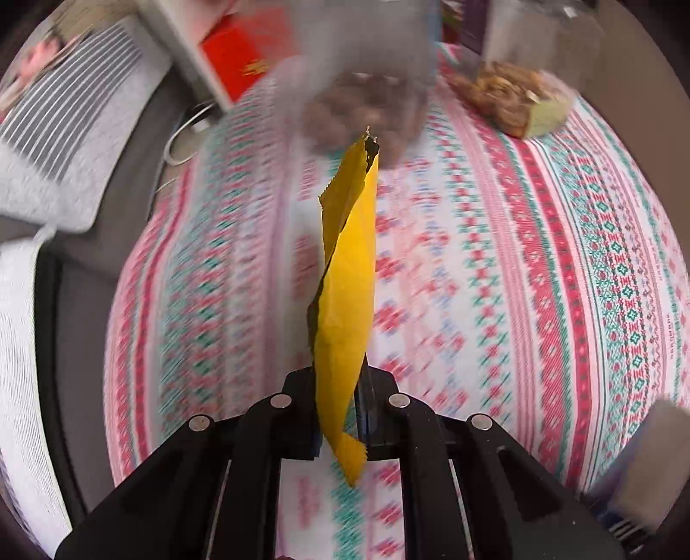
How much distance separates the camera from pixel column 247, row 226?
201 mm.
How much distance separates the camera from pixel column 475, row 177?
194 mm.
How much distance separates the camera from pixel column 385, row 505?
123 mm.
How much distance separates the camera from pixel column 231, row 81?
693 mm.
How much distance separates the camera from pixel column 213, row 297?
186 mm.
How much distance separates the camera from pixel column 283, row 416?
68 mm.
